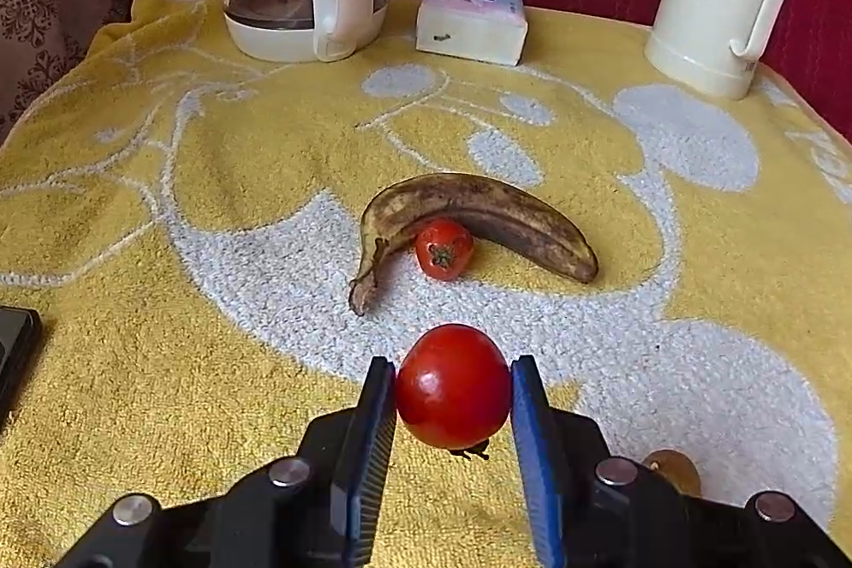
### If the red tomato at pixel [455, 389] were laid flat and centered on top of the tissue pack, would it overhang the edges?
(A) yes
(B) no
B

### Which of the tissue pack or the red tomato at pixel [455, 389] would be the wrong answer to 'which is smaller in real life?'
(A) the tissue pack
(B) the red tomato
A

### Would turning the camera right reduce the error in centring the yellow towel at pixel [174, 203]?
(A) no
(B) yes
A

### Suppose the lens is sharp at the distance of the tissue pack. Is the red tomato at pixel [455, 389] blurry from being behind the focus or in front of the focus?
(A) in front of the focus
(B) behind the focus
A

